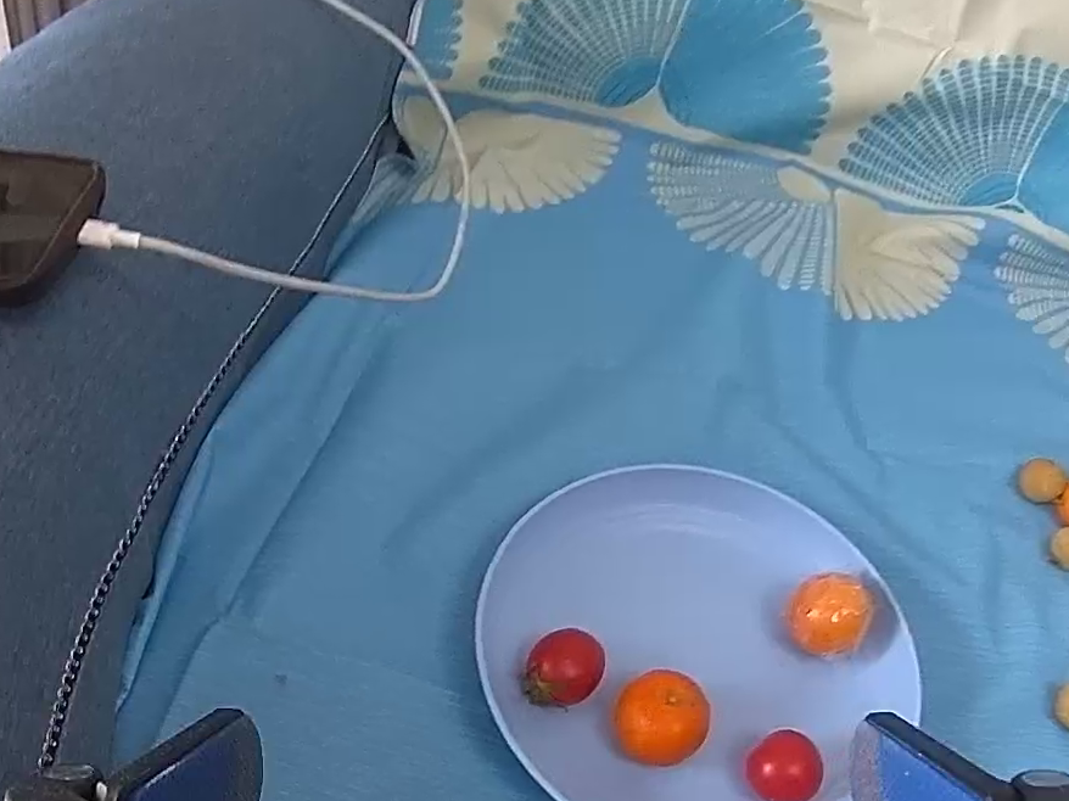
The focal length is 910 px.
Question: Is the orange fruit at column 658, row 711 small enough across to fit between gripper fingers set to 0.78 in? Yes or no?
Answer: no

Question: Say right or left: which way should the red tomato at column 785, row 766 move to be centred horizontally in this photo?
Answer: left

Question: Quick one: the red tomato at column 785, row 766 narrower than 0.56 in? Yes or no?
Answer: no

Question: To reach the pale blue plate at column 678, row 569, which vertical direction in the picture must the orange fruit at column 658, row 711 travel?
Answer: up

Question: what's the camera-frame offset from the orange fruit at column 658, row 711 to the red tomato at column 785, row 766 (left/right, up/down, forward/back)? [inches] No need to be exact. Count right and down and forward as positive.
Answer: (2, 1, 0)

